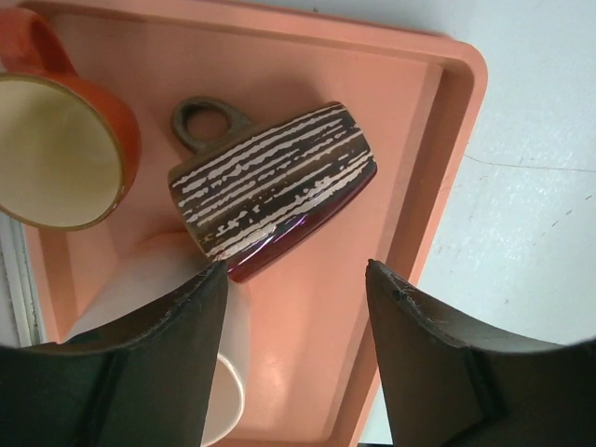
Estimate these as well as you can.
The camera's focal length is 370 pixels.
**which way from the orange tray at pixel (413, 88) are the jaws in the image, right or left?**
left

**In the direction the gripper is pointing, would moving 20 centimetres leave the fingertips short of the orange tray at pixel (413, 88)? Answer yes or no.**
no

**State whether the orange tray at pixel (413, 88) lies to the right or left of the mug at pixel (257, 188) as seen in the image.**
right

